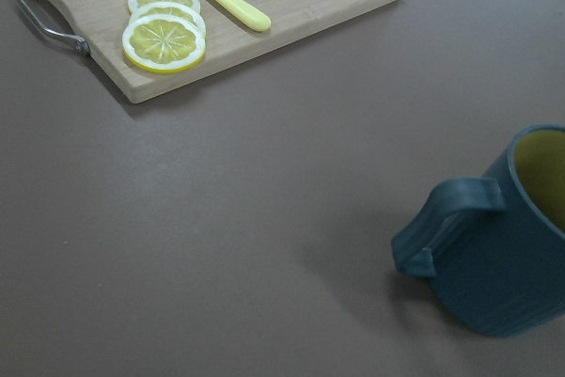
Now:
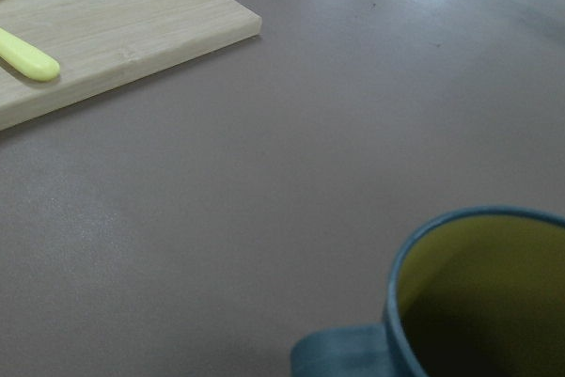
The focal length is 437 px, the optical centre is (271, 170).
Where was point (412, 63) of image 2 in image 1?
[536, 29]
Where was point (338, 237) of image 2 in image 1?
[477, 163]
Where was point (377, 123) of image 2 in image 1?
[506, 80]
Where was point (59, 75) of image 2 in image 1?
[270, 28]
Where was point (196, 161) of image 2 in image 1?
[367, 98]
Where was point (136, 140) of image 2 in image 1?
[322, 80]
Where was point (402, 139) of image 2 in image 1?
[527, 94]
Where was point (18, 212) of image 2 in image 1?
[257, 123]
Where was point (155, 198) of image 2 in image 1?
[342, 122]
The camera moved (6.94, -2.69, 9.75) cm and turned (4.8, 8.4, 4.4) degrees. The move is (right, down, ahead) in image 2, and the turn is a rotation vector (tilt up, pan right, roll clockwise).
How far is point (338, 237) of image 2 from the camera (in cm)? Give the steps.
In image 1: (477, 163)
Lens distortion: small
With the camera's turn undone = (477, 163) rotated by (-4.8, -8.4, -4.4) degrees = (404, 186)
Shift in x = 404 - 338 = 66 px
Pixels from centre = 404 - 271 = 133 px
Depth = (focal length * move right - pixels from centre * move ahead) / shift = (437 * 6.94 - 133 * 9.75) / 66 = (3032.78 - 1296.75) / 66 = 1736.03 / 66 = 26.3 cm
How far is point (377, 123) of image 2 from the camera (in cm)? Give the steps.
In image 1: (506, 80)
Lens distortion: small
With the camera's turn undone = (506, 80) rotated by (-4.8, -8.4, -4.4) degrees = (421, 108)
Shift in x = 421 - 377 = 44 px
Pixels from centre = 421 - 271 = 150 px
Depth = (focal length * move right - pixels from centre * move ahead) / shift = (437 * 6.94 - 150 * 9.75) / 44 = (3032.78 - 1462.5) / 44 = 1570.28 / 44 = 35.7 cm
